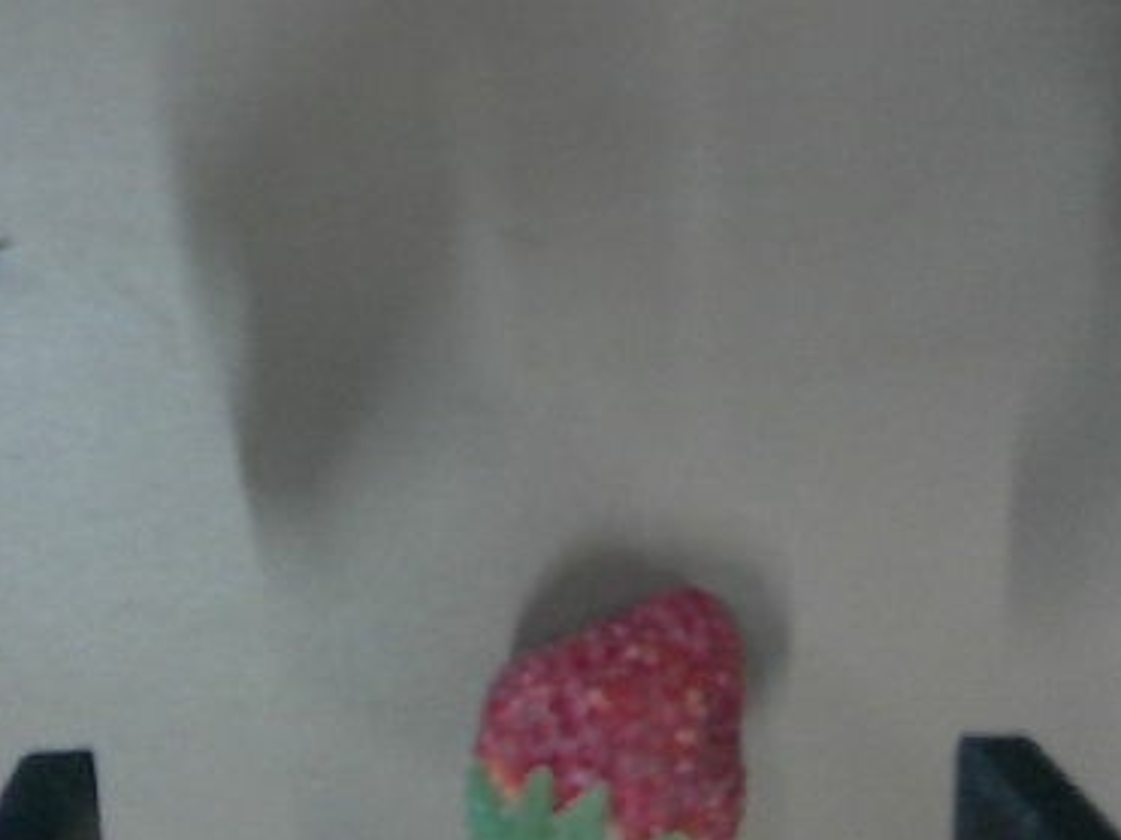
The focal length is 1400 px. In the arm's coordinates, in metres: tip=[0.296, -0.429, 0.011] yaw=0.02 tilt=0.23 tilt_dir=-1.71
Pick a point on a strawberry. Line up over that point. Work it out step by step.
Strawberry: at (605, 787)
Where the gripper would land: (518, 775)
Offset right in the picture ≈ 0.008 m
Offset up in the picture ≈ 0.007 m
Picture right, in the arm's axes = (cos(yaw), sin(yaw)) = (cos(0.02), sin(0.02)) = (1.000, 0.020)
Picture up, in the arm's axes = (-sin(yaw), cos(yaw)) = (-0.020, 1.000)
Move = offset right * picture right + offset up * picture up = 0.008 * (1.000, 0.020) + 0.007 * (-0.020, 1.000) = (0.008, 0.007) m
Target = tip + move = (0.296, -0.429) + (0.008, 0.007) = (0.304, -0.422) m
Distance to move = sqrt(0.008^2 + 0.007^2) = 0.011 m
Lined up already (within 0.02 m)? 0.011 < 0.02, so yes
